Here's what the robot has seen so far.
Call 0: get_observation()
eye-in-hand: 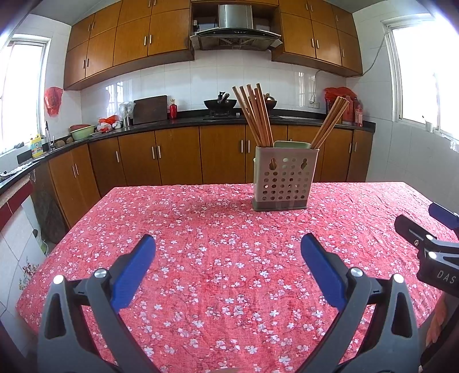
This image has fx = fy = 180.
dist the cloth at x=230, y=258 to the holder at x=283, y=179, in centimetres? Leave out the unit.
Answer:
19.3
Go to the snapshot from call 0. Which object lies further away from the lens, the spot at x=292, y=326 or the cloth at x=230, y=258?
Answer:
cloth at x=230, y=258
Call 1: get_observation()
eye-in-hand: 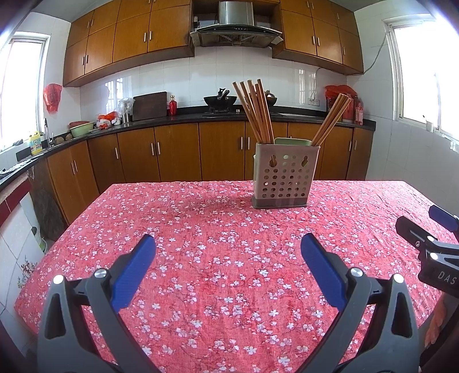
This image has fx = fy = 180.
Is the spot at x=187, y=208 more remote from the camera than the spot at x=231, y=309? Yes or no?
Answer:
Yes
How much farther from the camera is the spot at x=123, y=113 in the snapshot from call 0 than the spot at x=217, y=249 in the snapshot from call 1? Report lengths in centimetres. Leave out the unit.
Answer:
134.2
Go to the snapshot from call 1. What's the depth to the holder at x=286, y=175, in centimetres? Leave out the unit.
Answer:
34.4
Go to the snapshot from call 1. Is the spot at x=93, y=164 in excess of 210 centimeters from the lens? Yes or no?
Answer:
No
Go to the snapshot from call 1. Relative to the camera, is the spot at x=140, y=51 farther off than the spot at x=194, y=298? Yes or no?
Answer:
Yes
